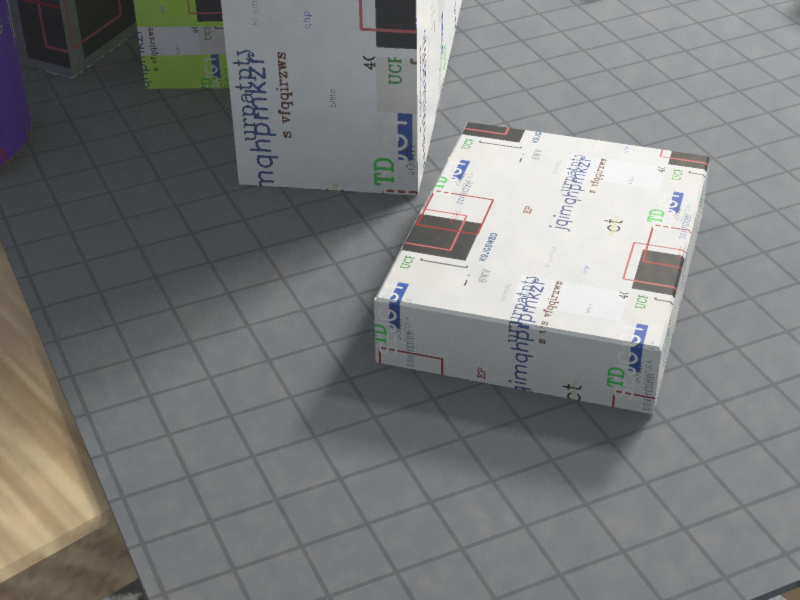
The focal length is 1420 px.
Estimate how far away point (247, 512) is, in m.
0.337
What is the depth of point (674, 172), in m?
0.412
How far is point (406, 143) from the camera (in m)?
0.432
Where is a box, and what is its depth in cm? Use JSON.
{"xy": [546, 266], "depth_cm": 37.6}
